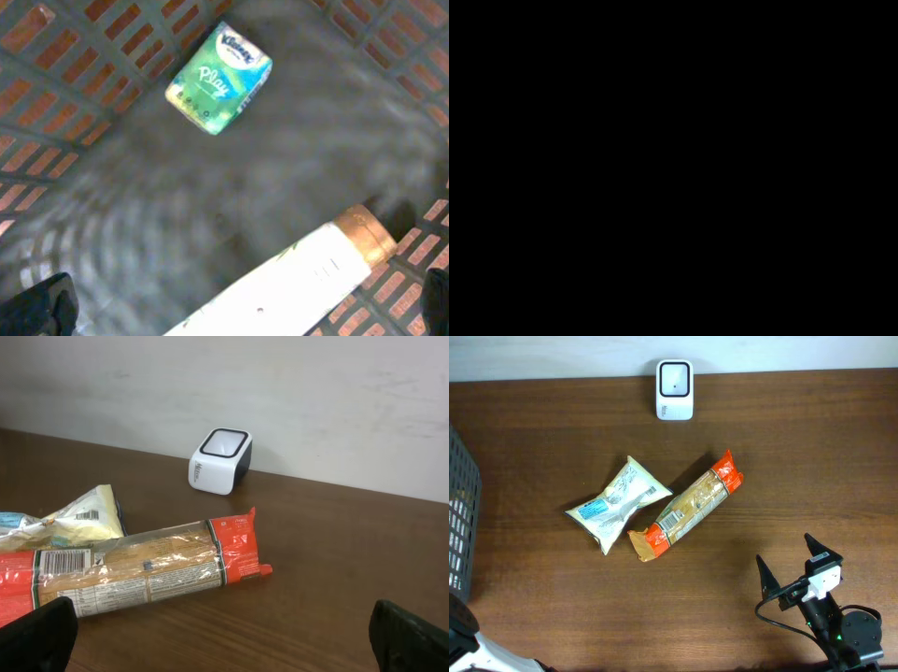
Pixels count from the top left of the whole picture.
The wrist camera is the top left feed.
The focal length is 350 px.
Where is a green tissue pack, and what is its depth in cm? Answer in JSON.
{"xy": [219, 77], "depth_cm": 26.5}
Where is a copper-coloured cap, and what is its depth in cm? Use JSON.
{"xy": [366, 236], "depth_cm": 25.0}
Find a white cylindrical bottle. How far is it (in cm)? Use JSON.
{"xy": [272, 294], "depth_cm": 25.4}
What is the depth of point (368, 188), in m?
0.29
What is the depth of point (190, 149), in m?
0.29
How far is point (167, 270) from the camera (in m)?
0.29
